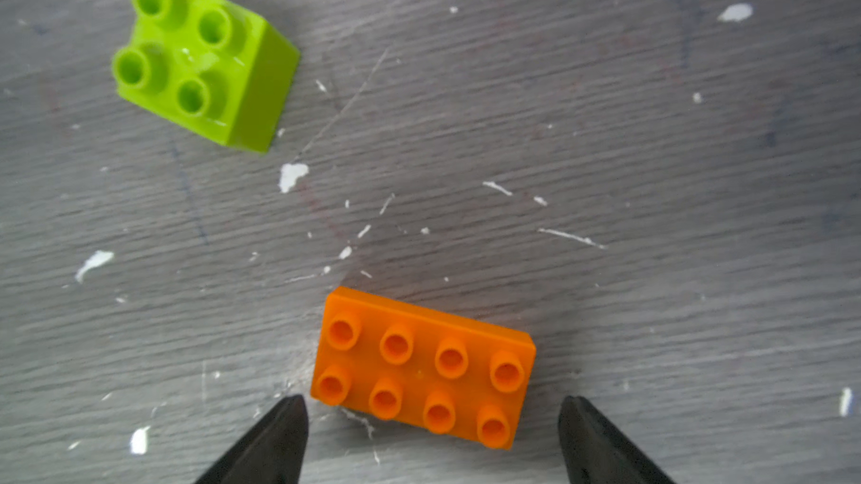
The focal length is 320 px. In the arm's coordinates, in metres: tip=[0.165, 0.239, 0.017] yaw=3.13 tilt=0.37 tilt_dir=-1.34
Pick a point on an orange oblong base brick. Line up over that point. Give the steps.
Orange oblong base brick: at (435, 371)
Spot straight below the gripper: (445, 411)
Gap right in the image ≈ -0.003 m
Gap up in the image ≈ 0.014 m
Image right, in the arm's axes = (cos(yaw), sin(yaw)) = (cos(3.13), sin(3.13)) = (-1.000, 0.012)
Image up, in the arm's axes = (-sin(yaw), cos(yaw)) = (-0.012, -1.000)
Move = gap right · image right + gap up · image up = -0.003 · (-1.000, 0.012) + 0.014 · (-0.012, -1.000) = (0.003, -0.014) m
Goal = tip + move = (0.165, 0.239) + (0.003, -0.014) = (0.168, 0.225) m
Distance to move = √(0.003² + (-0.014)²) = 0.014 m
Lined up to begin with (within 0.02 m)? 0.014 < 0.02, so yes
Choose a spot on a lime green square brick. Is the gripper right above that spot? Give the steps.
Lime green square brick: at (207, 66)
Spot straight below the gripper: (445, 411)
Gap right in the image ≈ -0.058 m
Gap up in the image ≈ 0.088 m
Image right, in the arm's axes = (cos(yaw), sin(yaw)) = (cos(3.13), sin(3.13)) = (-1.000, 0.012)
Image up, in the arm's axes = (-sin(yaw), cos(yaw)) = (-0.012, -1.000)
Move = gap right · image right + gap up · image up = -0.058 · (-1.000, 0.012) + 0.088 · (-0.012, -1.000) = (0.057, -0.089) m
Goal = tip + move = (0.165, 0.239) + (0.057, -0.089) = (0.222, 0.150) m
Distance to move = √(0.057² + (-0.089)²) = 0.106 m
Lined up (within 0.02 m)? 0.106 ≥ 0.02, so no
